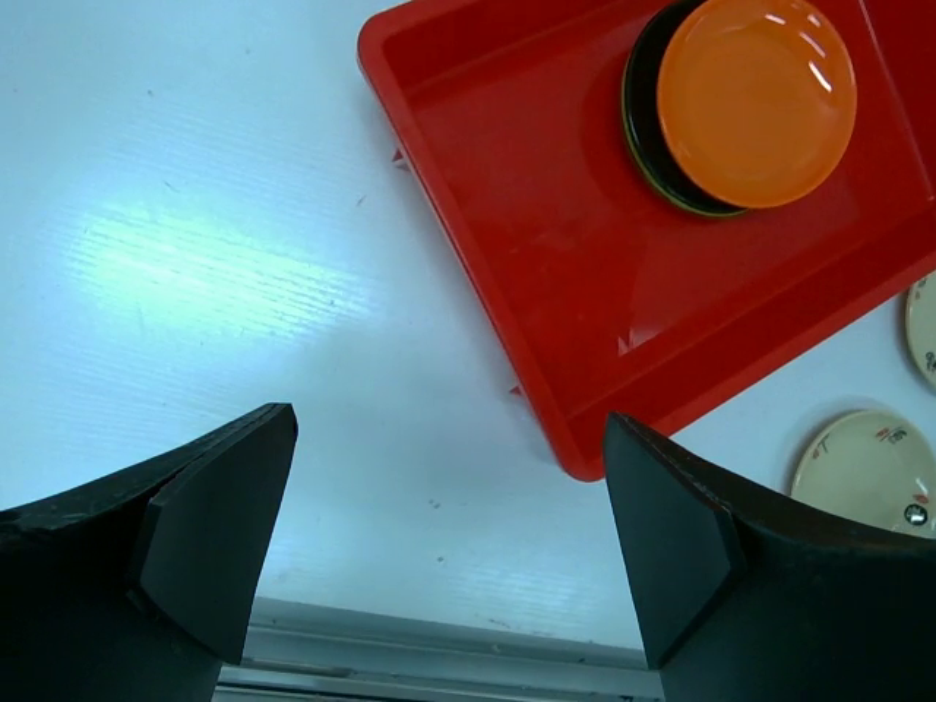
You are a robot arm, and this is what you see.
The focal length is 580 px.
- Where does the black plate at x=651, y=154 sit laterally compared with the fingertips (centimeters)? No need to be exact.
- right: 13 cm
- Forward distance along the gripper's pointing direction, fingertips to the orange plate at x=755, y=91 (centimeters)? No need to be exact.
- 33 cm
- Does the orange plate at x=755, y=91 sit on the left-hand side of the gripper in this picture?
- no
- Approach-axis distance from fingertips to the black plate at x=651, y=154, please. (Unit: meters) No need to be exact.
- 0.28 m
